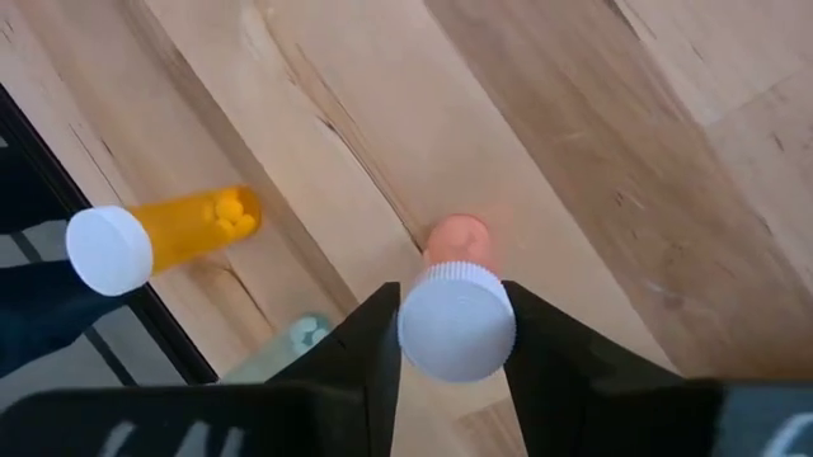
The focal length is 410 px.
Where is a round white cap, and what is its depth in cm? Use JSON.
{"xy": [455, 312], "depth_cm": 8.7}
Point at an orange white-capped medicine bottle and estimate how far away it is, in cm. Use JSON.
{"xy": [125, 241], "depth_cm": 11.6}
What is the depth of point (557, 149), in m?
0.14
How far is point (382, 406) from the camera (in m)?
0.07
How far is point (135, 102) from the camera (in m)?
0.18
